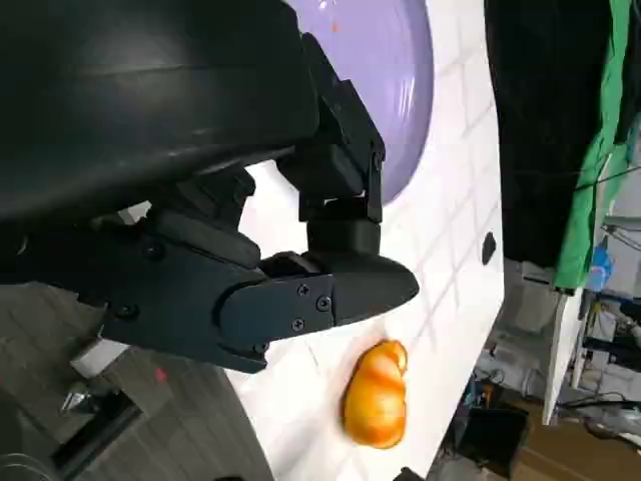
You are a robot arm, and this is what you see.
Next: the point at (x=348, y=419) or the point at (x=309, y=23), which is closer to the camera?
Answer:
the point at (x=309, y=23)
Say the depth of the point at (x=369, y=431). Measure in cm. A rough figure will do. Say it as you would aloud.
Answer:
thirty-six centimetres
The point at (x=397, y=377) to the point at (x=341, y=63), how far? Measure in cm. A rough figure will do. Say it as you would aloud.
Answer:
twenty-eight centimetres
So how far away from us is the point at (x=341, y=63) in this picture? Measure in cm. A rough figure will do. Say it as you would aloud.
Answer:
twenty-nine centimetres
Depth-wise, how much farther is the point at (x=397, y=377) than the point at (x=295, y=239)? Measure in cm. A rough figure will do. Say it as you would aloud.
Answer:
nine centimetres
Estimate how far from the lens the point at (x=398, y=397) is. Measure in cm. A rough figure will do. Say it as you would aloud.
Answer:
thirty-seven centimetres
